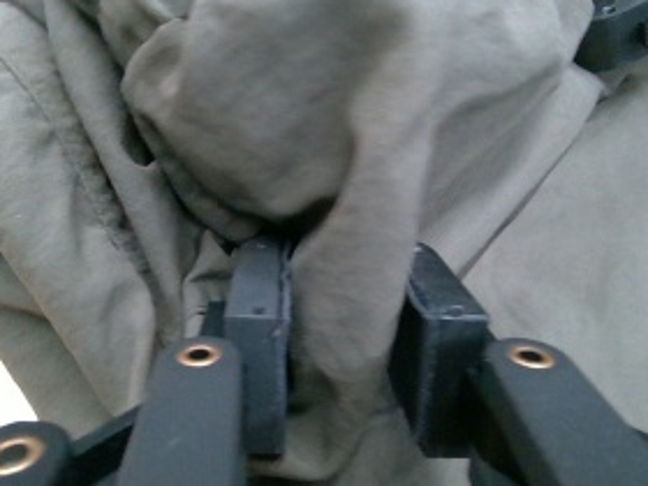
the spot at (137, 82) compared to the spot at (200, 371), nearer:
the spot at (200, 371)
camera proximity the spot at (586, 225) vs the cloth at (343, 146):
the cloth at (343, 146)
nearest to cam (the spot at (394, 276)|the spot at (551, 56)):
the spot at (394, 276)
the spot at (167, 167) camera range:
4 in
